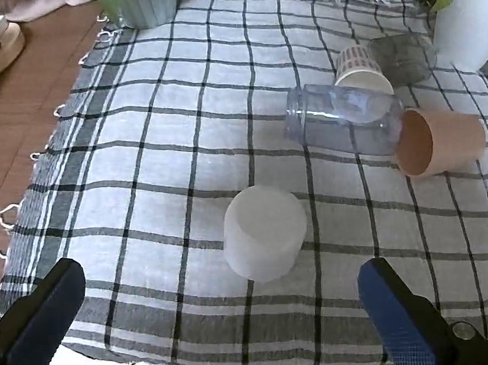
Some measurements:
Operator: how wide is the white cup located at (266,220), more than 10 cm?
Robot: No.
Operator: whats closer to the camera the white cup located at (266,220) or the white plant pot
Robot: The white cup.
Operator: Distance, the white cup located at (266,220) to the white plant pot located at (471,26)?
Robot: ~46.7 cm.
